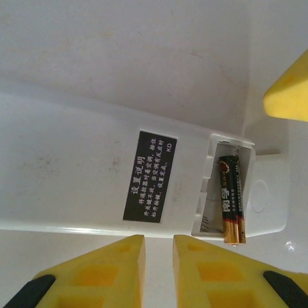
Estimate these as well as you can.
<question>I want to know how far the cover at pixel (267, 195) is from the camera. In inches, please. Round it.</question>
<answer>Measured from the camera, the cover at pixel (267, 195) is 6 inches away.</answer>
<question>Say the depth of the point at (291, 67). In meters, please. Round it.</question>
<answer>In camera coordinates, the point at (291, 67) has a depth of 0.12 meters.</answer>
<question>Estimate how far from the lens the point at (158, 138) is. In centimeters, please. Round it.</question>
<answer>Seen from the camera, the point at (158, 138) lies at a depth of 11 centimeters.</answer>
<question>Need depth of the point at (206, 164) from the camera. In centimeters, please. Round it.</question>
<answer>The distance between the lens and the point at (206, 164) is 12 centimeters.</answer>
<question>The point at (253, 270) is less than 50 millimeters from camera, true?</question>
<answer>no</answer>
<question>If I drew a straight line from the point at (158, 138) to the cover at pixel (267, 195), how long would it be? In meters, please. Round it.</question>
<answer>The distance separating the point at (158, 138) and the cover at pixel (267, 195) is roughly 0.09 meters.</answer>
